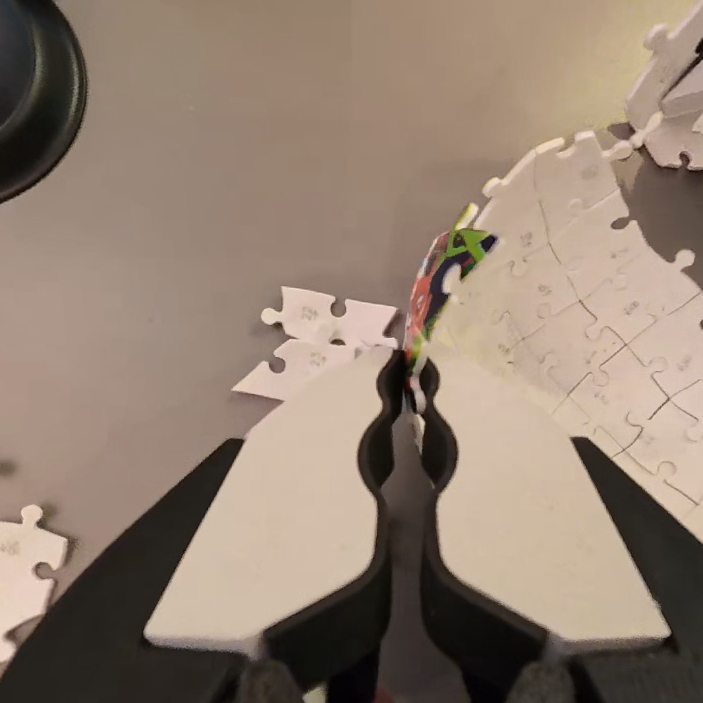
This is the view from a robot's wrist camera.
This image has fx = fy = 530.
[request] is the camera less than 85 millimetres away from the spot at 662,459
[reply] nope
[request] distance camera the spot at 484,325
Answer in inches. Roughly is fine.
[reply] 6 inches
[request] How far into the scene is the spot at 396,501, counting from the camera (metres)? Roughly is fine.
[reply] 0.18 metres
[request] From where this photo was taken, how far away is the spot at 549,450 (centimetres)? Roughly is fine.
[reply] 9 centimetres
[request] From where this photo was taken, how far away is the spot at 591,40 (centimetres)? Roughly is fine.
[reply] 22 centimetres
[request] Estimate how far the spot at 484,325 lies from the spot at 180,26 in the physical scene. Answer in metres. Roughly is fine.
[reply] 0.15 metres
